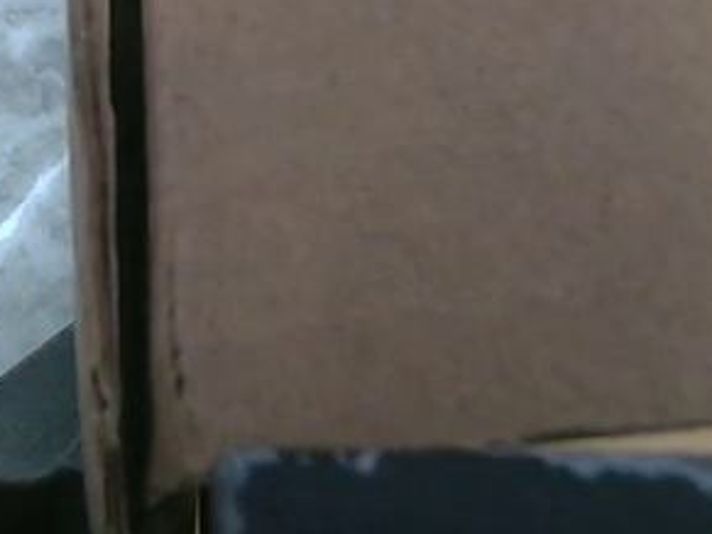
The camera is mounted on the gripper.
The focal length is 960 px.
The estimated depth of the spot at pixel column 177, row 6 from the camera is 7.3 centimetres.
The spot at pixel column 654, row 126 and the spot at pixel column 297, row 160 are 2.6 centimetres apart.
The distance between the lens and the spot at pixel column 654, row 126 is 7.3 centimetres.
The depth of the spot at pixel column 348, row 194 is 7.1 centimetres.
From the look of it, the spot at pixel column 326, row 47 is 7.3 centimetres from the camera.
